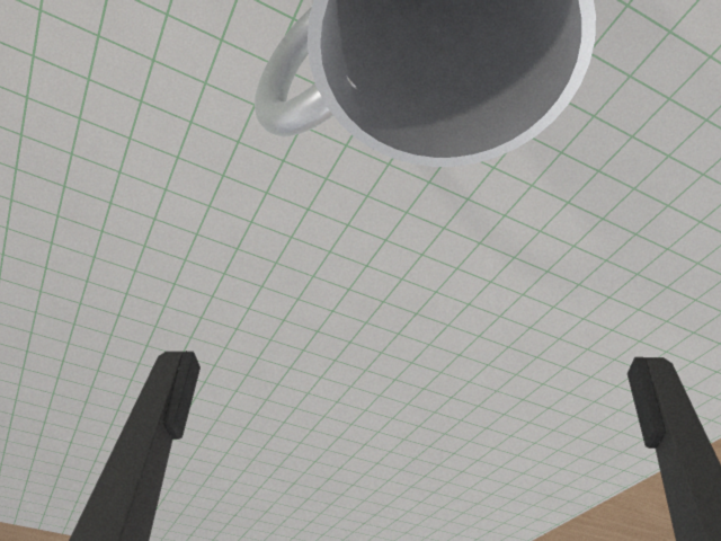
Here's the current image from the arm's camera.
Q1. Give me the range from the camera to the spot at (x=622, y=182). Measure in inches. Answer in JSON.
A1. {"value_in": 12}

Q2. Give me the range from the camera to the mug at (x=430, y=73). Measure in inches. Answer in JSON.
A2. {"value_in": 8}

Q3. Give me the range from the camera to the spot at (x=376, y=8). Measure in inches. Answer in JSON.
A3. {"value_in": 9}

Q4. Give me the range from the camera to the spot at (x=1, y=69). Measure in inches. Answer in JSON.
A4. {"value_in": 11}

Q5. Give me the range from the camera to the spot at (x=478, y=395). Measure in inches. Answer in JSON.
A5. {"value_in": 17}

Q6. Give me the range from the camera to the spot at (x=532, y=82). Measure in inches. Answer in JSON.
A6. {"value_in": 7}

